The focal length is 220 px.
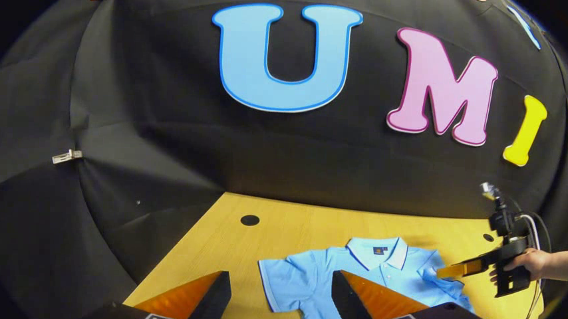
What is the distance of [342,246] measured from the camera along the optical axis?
0.48m

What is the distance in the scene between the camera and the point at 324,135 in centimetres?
51.2

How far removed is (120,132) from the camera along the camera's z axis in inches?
19.37

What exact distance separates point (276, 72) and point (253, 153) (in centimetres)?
24.6

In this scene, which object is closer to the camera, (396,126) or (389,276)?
(389,276)

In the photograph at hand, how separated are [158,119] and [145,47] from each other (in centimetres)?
25.1

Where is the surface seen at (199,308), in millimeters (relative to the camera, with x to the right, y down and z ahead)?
(-47, 89, 81)

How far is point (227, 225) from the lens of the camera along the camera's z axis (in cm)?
54.2

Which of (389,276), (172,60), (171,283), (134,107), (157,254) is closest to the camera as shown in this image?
(171,283)

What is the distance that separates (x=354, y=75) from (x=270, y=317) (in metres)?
0.56

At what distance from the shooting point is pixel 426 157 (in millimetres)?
496

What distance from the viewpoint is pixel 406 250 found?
1.445 feet

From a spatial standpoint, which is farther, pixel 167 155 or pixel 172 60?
pixel 167 155

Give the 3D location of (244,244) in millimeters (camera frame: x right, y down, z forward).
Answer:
(-96, 229, 471)

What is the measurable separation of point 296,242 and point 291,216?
0.12 m

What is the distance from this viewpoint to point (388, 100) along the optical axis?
0.44m

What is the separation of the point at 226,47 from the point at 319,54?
204mm

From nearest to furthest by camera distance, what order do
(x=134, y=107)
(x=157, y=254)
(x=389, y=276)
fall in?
(x=389, y=276)
(x=134, y=107)
(x=157, y=254)

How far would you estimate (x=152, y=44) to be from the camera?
402 millimetres

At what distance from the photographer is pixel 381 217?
615mm

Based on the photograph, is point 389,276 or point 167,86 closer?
point 389,276

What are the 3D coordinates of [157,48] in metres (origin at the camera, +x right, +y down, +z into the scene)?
(-0.323, -0.337, 0.410)

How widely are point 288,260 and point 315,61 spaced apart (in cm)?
48.9
